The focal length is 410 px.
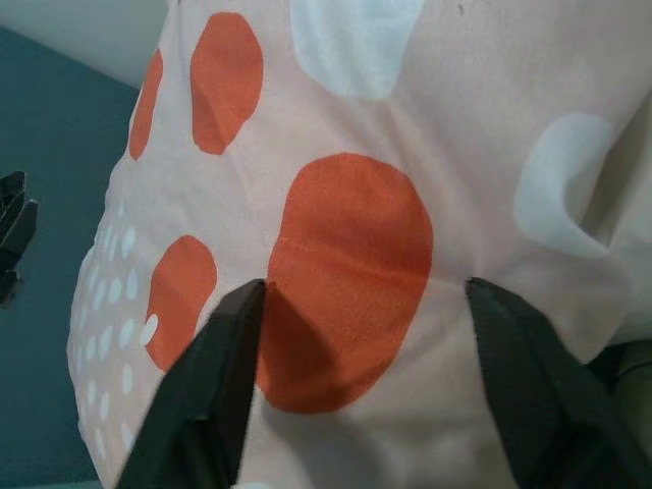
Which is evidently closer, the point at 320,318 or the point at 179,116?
the point at 320,318

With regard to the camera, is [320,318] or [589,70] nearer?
[589,70]

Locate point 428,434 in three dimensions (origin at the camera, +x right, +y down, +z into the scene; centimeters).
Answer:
(2.5, 4.8, 10.1)

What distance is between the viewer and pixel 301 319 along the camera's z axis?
0.11 meters

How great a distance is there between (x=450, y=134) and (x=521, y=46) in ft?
0.07

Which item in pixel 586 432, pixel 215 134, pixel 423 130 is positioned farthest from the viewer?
pixel 215 134

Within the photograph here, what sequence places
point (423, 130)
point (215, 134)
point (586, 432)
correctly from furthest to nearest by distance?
point (215, 134) > point (423, 130) > point (586, 432)

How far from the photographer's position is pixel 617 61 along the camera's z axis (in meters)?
0.08

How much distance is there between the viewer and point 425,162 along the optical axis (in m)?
0.10

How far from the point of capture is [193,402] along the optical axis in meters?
0.07

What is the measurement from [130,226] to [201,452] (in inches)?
6.27

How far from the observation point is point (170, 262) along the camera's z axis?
16.2cm

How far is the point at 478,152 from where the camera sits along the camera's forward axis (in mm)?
91

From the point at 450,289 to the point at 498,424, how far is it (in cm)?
3.2

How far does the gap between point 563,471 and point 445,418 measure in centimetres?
3.1

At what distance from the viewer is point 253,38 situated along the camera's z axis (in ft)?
0.42

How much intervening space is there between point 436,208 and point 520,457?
56mm

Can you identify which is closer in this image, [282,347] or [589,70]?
[589,70]

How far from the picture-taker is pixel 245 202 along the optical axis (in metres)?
0.13

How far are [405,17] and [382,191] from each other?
3.9 centimetres

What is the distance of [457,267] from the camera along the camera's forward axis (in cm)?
10.3

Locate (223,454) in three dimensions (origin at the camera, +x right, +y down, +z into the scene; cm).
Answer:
(-1.8, 3.8, 7.3)

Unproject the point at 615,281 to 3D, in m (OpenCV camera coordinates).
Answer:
(0.063, 0.009, 0.089)
